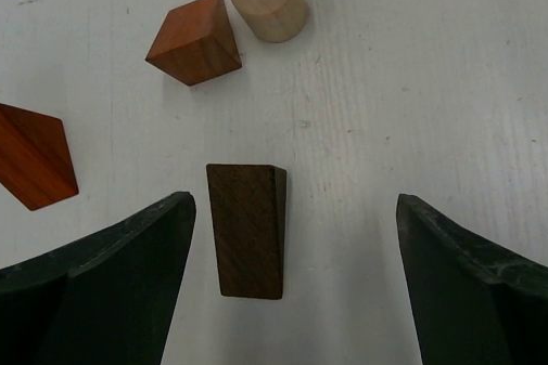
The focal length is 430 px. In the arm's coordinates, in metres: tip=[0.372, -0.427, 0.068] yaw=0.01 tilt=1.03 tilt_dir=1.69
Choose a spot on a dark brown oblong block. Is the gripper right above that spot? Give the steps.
Dark brown oblong block: at (247, 193)
Where the gripper would land: (316, 207)
Error right in the picture ≈ -0.025 m
Error up in the picture ≈ 0.005 m
Picture right, in the arm's axes = (cos(yaw), sin(yaw)) = (cos(0.01), sin(0.01)) = (1.000, 0.010)
Picture up, in the arm's axes = (-sin(yaw), cos(yaw)) = (-0.010, 1.000)
Move = error right · picture right + error up · picture up = -0.025 · (1.000, 0.010) + 0.005 · (-0.010, 1.000) = (-0.025, 0.005) m
Goal = tip + move = (0.372, -0.427) + (-0.025, 0.005) = (0.347, -0.422) m
Distance to move = √((-0.025)² + 0.005²) = 0.025 m
Lined up (within 0.02 m)? 0.025 ≥ 0.02, so no
